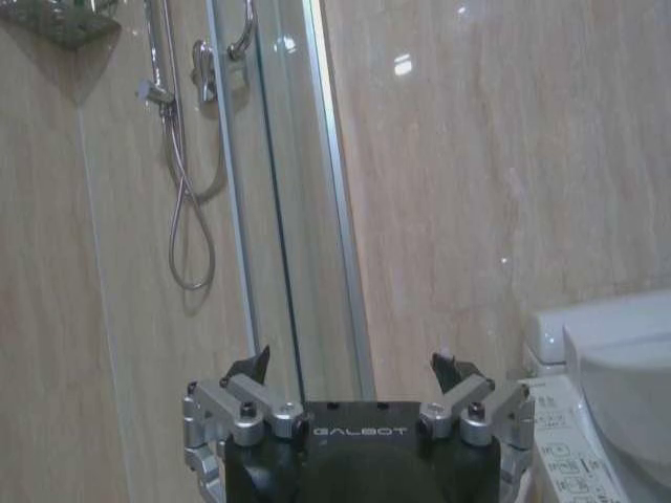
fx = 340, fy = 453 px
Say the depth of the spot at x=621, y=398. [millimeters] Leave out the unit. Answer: 438
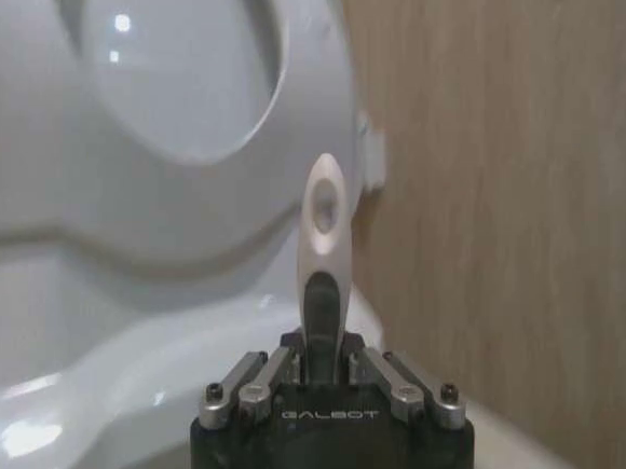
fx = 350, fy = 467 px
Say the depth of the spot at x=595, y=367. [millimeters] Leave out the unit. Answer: 466
